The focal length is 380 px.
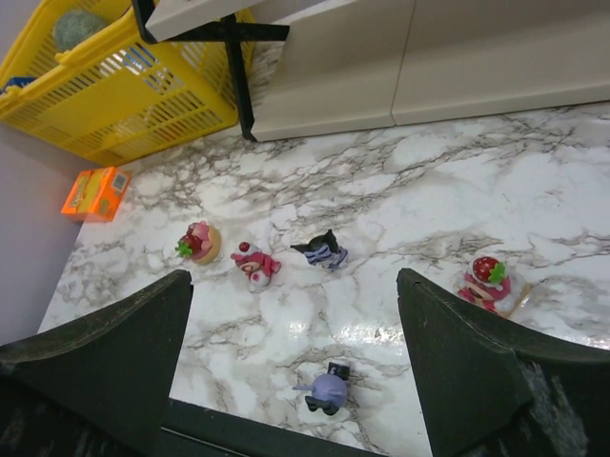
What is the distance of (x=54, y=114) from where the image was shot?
2.120 ft

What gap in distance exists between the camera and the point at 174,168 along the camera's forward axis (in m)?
0.708

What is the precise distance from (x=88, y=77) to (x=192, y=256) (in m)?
0.314

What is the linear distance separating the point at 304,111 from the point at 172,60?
7.77 inches

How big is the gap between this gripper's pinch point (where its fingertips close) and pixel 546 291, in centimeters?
28.3

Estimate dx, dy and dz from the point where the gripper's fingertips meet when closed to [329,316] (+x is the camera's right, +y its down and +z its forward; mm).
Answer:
(31, 78, 274)

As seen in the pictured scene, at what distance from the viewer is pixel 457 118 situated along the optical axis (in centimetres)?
44.3

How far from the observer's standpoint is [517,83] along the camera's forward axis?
1.291 ft

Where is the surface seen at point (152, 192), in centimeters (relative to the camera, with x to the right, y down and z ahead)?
(-29.9, -7.3, 71.6)

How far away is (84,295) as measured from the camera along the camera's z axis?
2.261 feet

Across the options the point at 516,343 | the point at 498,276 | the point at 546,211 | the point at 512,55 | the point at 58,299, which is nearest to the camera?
the point at 516,343

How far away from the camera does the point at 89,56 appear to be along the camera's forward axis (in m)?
0.505

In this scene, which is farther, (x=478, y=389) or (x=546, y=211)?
(x=546, y=211)

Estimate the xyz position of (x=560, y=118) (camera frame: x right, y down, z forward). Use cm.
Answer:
(26.2, -11.6, 38.2)

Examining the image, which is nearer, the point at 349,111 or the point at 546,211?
the point at 546,211

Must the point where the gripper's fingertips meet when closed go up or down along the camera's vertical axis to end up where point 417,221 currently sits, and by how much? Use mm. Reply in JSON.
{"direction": "up", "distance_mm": 30}

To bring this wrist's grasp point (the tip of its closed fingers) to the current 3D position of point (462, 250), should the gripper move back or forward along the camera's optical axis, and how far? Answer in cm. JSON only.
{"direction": "forward", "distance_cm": 22.9}

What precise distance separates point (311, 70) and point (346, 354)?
423 millimetres

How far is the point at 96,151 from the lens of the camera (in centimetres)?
76.1

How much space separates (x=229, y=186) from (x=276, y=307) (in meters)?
0.236

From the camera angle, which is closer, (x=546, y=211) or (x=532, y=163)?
(x=546, y=211)

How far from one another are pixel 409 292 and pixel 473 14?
0.473m

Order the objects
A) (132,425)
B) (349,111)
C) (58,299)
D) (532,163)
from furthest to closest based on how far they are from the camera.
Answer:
1. (58,299)
2. (349,111)
3. (532,163)
4. (132,425)

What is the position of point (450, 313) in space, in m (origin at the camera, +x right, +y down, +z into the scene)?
(0.037, 0.022, 0.097)

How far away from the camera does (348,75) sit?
533 mm

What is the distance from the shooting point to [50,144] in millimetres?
789

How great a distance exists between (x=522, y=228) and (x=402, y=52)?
28.5 centimetres
